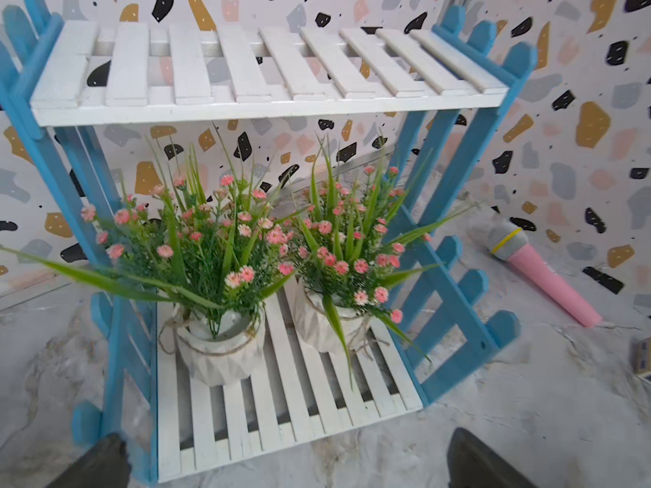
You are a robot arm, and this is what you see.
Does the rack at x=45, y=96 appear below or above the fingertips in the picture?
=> above
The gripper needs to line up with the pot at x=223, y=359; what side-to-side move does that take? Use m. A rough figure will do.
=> 0.06 metres left
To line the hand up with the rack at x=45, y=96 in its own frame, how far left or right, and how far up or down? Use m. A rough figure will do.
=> 0.11 metres left; 0.09 metres up
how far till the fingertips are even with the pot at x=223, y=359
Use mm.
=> 157 millimetres
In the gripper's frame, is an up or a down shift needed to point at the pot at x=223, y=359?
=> down
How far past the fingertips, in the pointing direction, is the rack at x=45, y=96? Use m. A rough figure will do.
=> 0.10 metres
